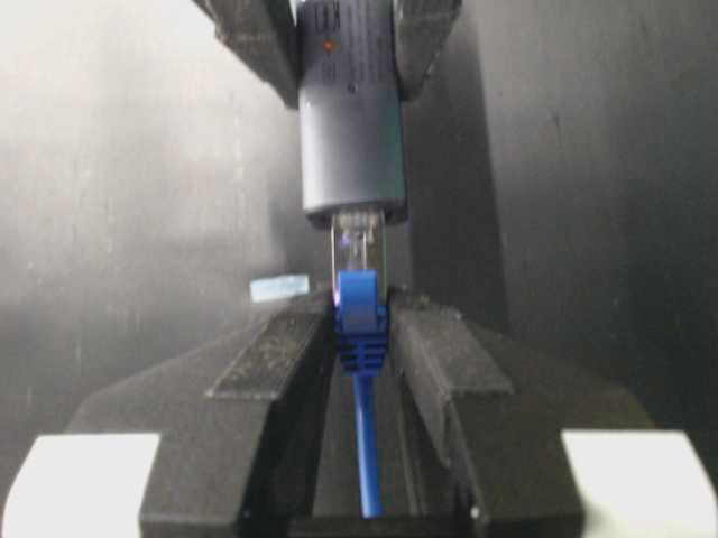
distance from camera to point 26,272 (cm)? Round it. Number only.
23

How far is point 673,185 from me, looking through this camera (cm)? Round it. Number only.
21

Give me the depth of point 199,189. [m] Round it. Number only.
0.23

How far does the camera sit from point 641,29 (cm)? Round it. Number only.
23

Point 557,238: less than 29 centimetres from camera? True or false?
True.

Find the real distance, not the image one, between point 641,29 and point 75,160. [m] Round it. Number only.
0.18

